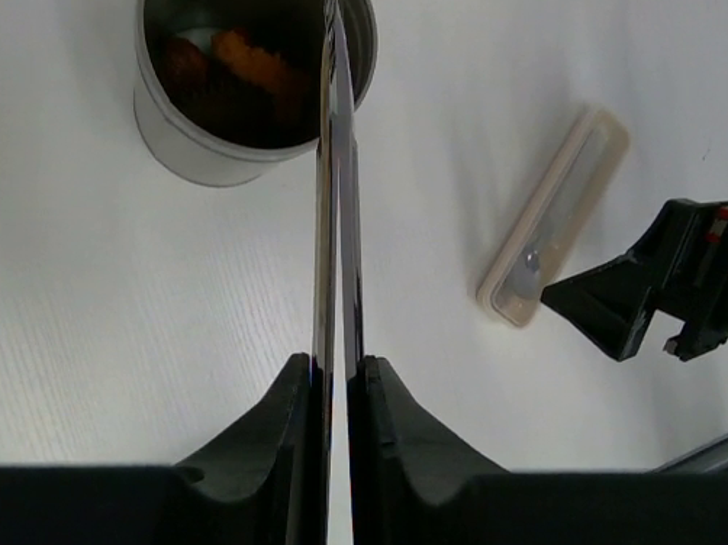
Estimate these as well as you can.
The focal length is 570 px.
**Moving forward 0.2 metres along where it's aimed, does the hand stay short of the pale cutlery case near (x=553, y=216)? Reply YES or NO.**
YES

**For the pale cutlery case near (x=553, y=216), what's the left/right correction for the gripper? No need to be exact.**
right 0.17 metres

